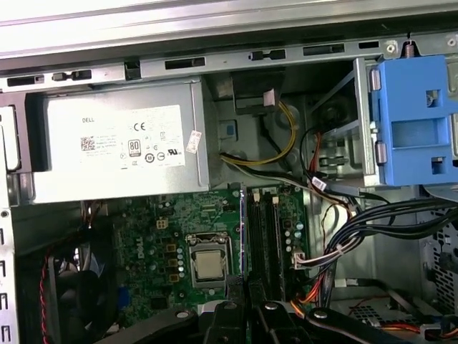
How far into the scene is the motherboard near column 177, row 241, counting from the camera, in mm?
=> It's 342 mm away.
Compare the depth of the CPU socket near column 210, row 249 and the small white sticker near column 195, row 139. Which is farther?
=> It would be the CPU socket.
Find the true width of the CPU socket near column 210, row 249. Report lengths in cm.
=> Around 4.9 cm, I'd say.
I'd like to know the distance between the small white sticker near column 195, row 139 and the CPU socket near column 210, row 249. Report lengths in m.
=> roughly 0.178 m
